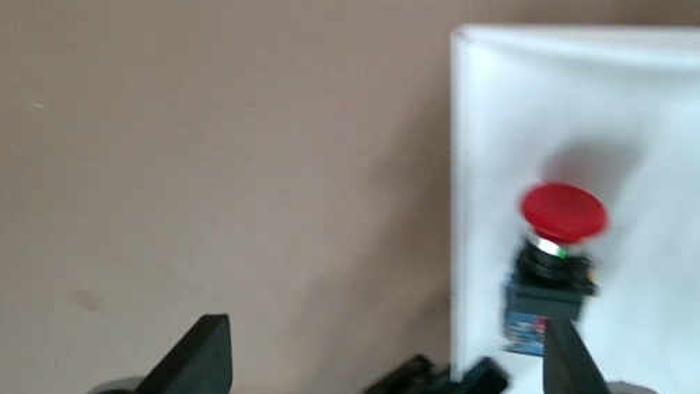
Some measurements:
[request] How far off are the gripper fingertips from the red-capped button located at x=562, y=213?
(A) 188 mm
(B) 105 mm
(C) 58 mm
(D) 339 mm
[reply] (B) 105 mm
